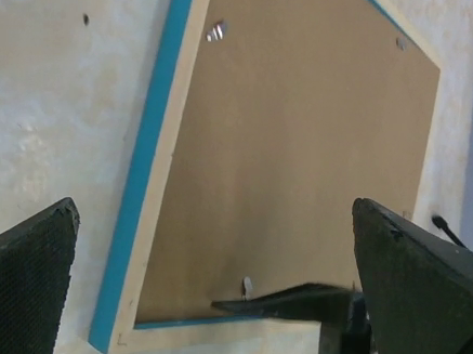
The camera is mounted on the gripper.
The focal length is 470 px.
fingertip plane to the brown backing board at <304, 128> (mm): 196
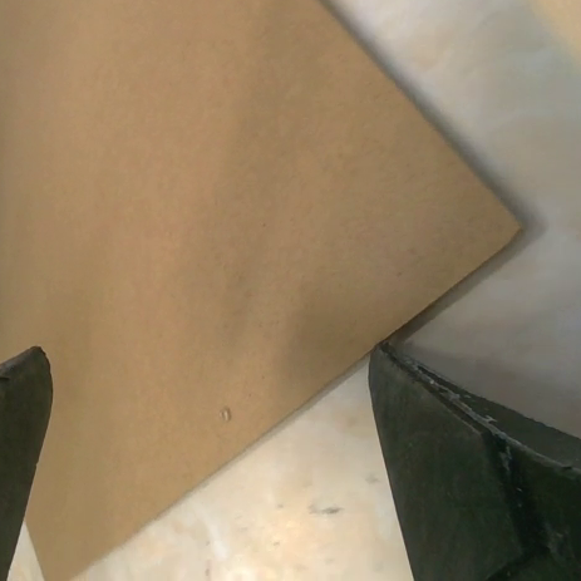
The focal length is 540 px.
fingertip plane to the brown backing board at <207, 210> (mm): 66
